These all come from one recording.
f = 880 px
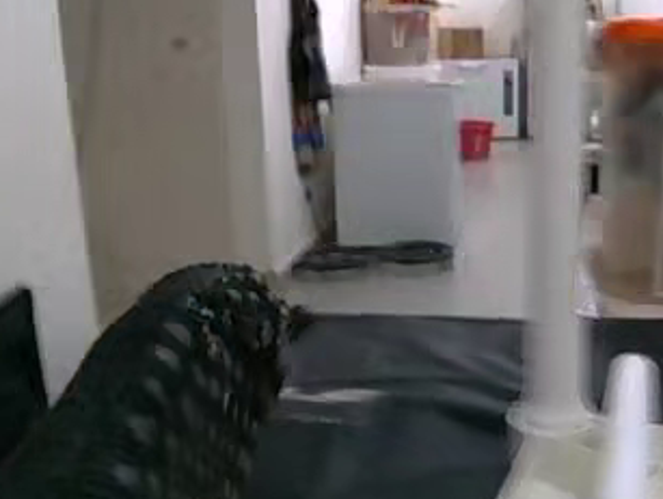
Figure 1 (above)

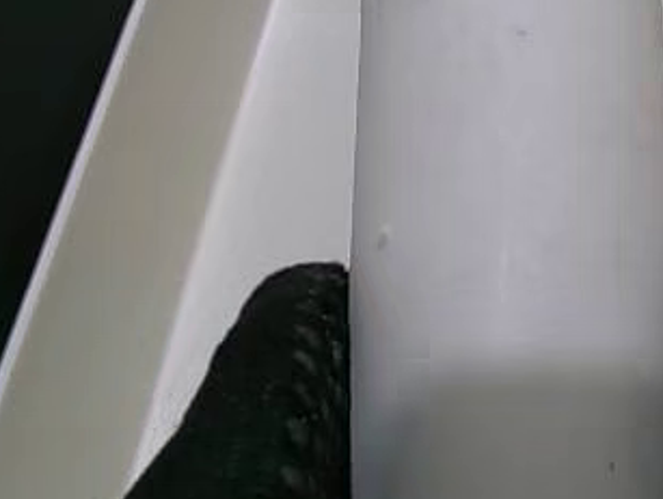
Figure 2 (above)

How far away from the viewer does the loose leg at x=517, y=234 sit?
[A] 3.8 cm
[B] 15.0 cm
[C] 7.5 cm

[C]

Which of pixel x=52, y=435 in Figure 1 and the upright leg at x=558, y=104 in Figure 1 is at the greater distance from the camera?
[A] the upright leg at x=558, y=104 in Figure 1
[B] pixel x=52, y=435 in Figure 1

[A]

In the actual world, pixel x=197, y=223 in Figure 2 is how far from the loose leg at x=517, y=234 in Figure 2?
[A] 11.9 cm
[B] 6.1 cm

[A]

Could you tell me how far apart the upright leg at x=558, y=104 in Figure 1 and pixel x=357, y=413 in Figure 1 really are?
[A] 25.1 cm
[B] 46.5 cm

[A]

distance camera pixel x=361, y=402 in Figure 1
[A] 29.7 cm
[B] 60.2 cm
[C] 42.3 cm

[B]

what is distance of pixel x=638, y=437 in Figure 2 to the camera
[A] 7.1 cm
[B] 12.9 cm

[A]

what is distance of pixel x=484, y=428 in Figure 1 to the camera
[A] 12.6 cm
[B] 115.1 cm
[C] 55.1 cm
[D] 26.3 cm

[C]

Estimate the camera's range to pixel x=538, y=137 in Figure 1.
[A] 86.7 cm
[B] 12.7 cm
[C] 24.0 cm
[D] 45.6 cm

[D]

